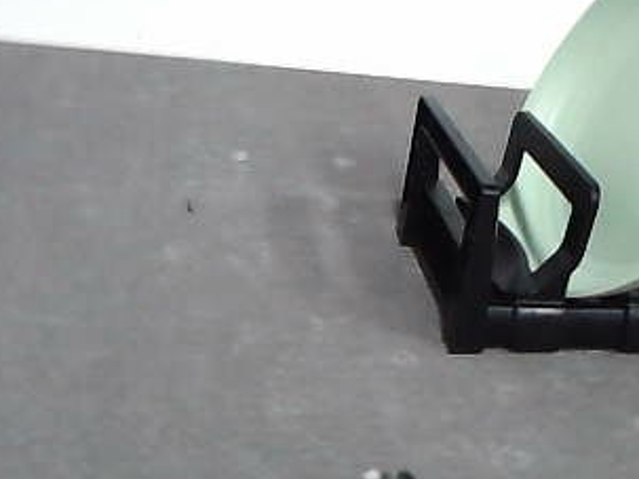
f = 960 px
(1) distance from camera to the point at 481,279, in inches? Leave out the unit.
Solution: 16.0
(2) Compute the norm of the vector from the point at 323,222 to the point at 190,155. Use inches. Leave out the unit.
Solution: 4.2
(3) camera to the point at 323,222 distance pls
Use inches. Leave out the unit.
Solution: 20.4
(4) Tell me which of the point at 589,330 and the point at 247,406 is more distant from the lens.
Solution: point at 589,330
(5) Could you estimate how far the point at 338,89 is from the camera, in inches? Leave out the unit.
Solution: 28.6
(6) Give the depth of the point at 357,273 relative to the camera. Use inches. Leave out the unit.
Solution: 18.5
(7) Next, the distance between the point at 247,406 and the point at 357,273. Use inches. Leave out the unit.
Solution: 4.9
